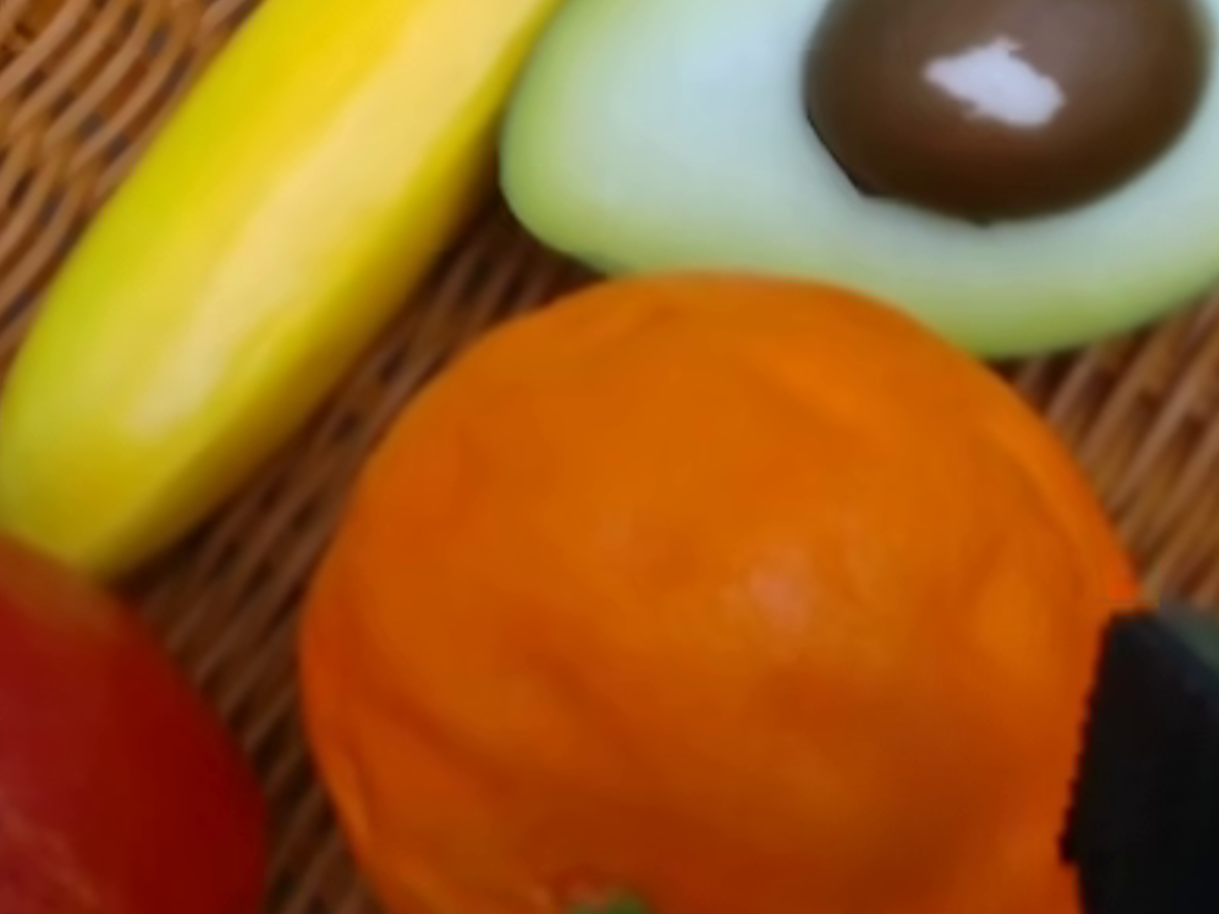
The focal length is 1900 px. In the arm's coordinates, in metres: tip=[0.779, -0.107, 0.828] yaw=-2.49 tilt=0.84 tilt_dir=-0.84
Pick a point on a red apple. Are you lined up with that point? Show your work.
Red apple: at (1, 736)
Going straight down, the gripper lands at: (496, 741)
Gap right in the image ≈ -0.038 m
Gap up in the image ≈ 0.001 m
Image right, in the arm's axes = (cos(yaw), sin(yaw)) = (cos(-2.49), sin(-2.49)) = (-0.795, -0.606)
Image up, in the arm's axes = (-sin(yaw), cos(yaw)) = (0.606, -0.795)
Move = gap right × image right + gap up × image up = -0.038 × (-0.795, -0.606) + 0.001 × (0.606, -0.795) = (0.031, 0.022) m
Target = tip + move = (0.779, -0.107) + (0.031, 0.022) = (0.810, -0.085) m
Length of the move = √(0.031² + 0.022²) = 0.038 m
Lined up (within 0.02 m)? 0.038 ≥ 0.02, so no
